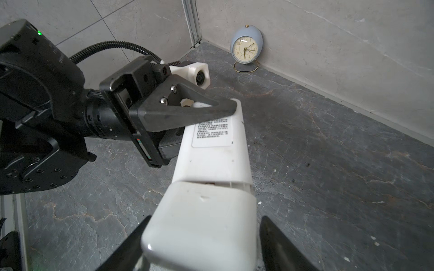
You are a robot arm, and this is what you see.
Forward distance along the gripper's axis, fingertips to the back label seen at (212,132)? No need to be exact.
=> 5 centimetres.
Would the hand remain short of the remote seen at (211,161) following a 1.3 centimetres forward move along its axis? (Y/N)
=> Y.
